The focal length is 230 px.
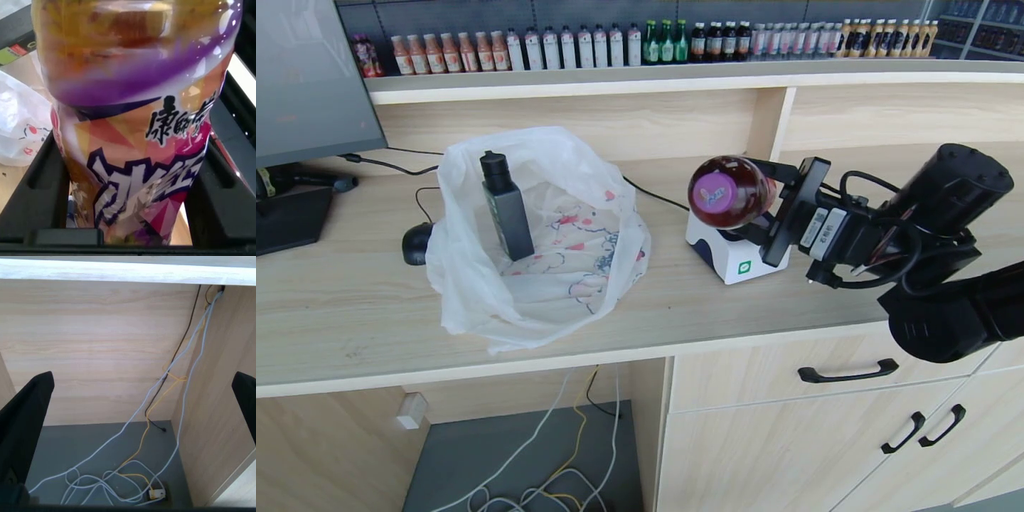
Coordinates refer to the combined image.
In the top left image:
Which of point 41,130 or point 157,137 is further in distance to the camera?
point 41,130

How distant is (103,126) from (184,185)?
4.1 cm

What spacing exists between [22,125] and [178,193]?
20.6 cm

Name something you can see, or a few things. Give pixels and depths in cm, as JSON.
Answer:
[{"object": "bottle", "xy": [138, 107], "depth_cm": 6.9}]

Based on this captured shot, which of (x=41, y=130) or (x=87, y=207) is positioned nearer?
(x=87, y=207)

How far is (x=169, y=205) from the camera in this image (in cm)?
9.3

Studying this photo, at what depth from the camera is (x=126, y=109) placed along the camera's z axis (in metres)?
0.069

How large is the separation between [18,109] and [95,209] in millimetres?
182

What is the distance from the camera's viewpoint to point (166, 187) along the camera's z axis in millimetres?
89

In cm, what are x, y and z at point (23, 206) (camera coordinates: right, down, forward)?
(-3.4, 2.6, 7.3)

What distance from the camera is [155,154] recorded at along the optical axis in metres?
0.080

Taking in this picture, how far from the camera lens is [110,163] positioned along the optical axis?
0.080 m

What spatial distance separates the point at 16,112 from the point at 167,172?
200 mm

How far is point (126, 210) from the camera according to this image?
9.2 centimetres

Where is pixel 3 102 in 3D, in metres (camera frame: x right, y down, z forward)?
(-0.124, -0.025, 0.221)

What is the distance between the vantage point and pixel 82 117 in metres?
0.074

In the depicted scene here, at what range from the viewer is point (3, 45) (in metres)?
0.333
